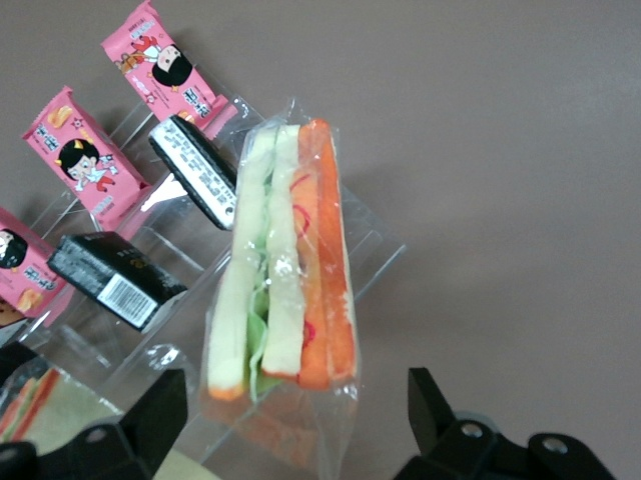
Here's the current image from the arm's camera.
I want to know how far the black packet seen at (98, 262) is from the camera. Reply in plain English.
Relative to the camera, the black packet seen at (98, 262) sits at a depth of 0.243 metres.
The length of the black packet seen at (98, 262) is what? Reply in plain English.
At full length, the black packet seen at (98, 262) measures close to 0.078 metres.
